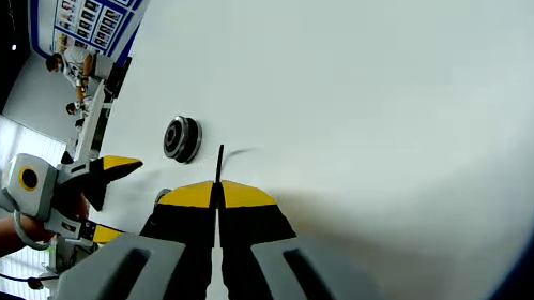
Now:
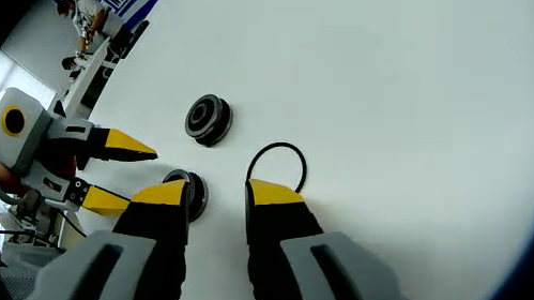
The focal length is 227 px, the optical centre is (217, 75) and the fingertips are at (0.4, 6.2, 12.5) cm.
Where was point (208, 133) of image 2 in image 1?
[181, 151]
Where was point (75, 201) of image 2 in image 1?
[87, 238]
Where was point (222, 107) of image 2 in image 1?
[188, 126]
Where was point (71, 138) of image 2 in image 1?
[76, 176]
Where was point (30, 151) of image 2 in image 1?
[47, 199]
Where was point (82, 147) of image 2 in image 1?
[87, 179]
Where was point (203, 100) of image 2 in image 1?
[173, 122]
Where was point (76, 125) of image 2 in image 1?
[78, 165]
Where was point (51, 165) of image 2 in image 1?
[65, 211]
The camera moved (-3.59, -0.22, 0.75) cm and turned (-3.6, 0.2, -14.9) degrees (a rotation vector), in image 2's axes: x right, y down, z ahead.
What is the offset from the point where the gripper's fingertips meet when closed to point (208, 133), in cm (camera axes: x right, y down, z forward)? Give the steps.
Match in image 1: (181, 151)
Lens distortion: small
Corrected for the turn = (181, 151) rotated by (3.6, -0.2, 14.9) degrees = (165, 124)
Parallax in x = 165 - 208 = -43 px
Pixels from centre = 165 - 217 = -52 px
Depth = (focal length * move right - pixels from centre * move ahead) / parallax = (227 * (-3.59) - (-52) * 0.75) / (-43) = (-814.93 - (-39)) / (-43) = -775.93 / (-43) = 18.0 cm
Right of the camera = (x - centre x) * depth / focal length = (208 - 217) * 18.0 / 227 = -0.7 cm
Down from the camera = (y - centre y) * depth / focal length = (133 - 75) * 18.0 / 227 = 4.6 cm
From the fingertips = (right, down, depth) - fingertips = (-0.7, 4.6, 18.0) - (0.4, 6.2, 12.5) = (-1.1, -1.6, 5.5) cm
Between the fingers? no
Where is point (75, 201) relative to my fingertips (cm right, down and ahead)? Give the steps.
Match in image 1: (87, 238)
Lens distortion: too large to triangulate
Depth by eye ~ 13.8 cm
Right of the camera ~ -11.7 cm
Down from the camera ~ 10.4 cm
From the fingertips = (right, down, depth) - fingertips = (-11.7, 10.4, 13.8) - (0.4, 6.2, 12.5) = (-12.1, 4.2, 1.3) cm
Between the fingers? no
